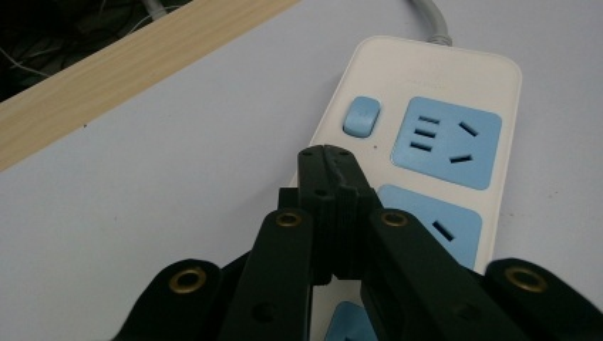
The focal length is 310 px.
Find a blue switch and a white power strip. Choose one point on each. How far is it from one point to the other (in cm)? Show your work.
Blue switch: at (364, 107), depth ≈ 12.7 cm
White power strip: at (421, 112), depth ≈ 12.4 cm
Offset across the image ≈ 2.3 cm
Depth offset = 12.7 - 12.4 = 0.3 cm
Straight-line distance = √(offset across the image² + depth offset²) = √(2.3² + 0.3²) = 2.3 cm
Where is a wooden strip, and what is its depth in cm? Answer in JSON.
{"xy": [51, 110], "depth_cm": 22.9}
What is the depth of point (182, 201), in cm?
15.2
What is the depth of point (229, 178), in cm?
15.5
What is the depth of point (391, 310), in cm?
6.6
